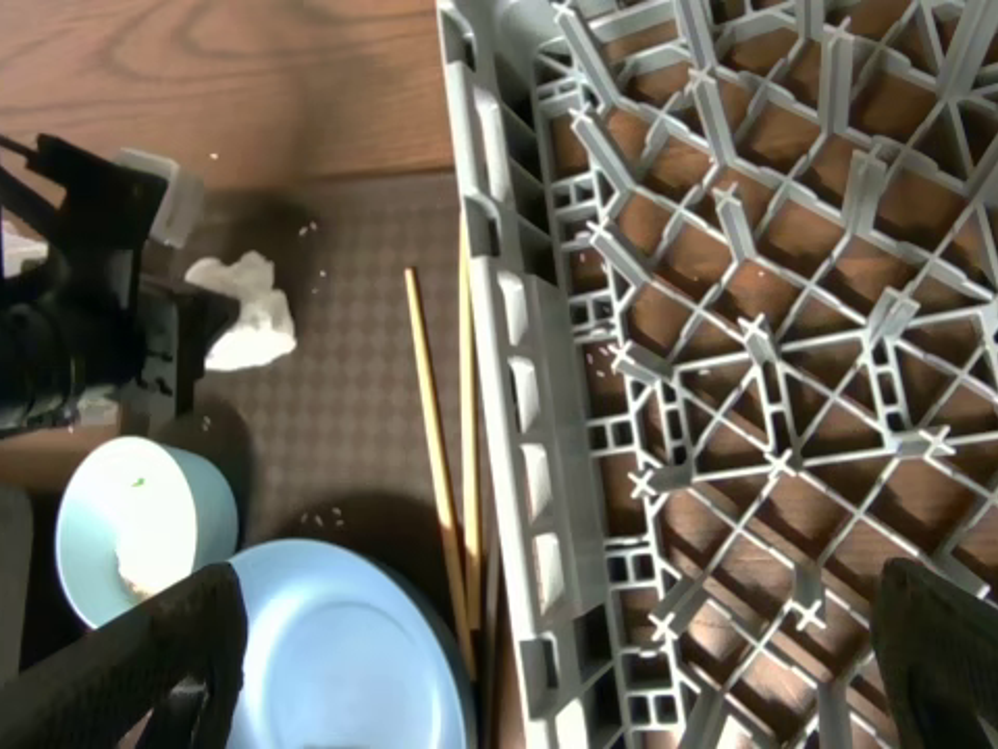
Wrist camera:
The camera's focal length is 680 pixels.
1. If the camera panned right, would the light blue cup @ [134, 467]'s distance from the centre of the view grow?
Yes
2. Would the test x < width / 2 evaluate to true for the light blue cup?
Yes
